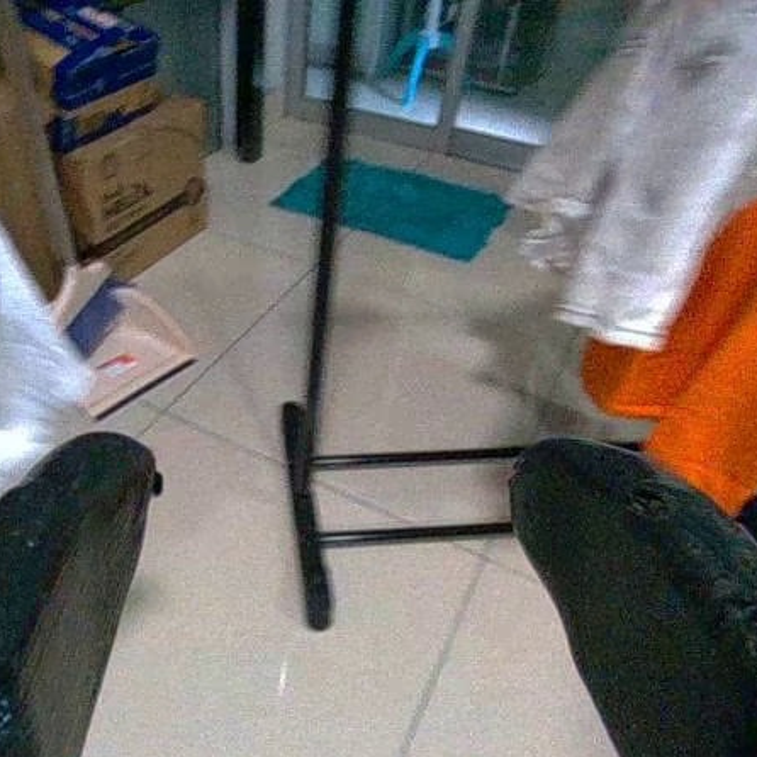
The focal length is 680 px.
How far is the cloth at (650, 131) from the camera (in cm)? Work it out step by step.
Actual size: about 17.8 cm
Edge pixels: (587, 88), (749, 200)
Size in the image = sqrt((749 - 587)^2 + (200 - 88)^2) = 197 px
Distance = focal length * actual size / size in the image = 680 * 17.8 / 197 = 61.4 cm
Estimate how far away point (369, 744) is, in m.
0.755
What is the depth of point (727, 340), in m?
0.727
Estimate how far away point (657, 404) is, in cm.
83.7
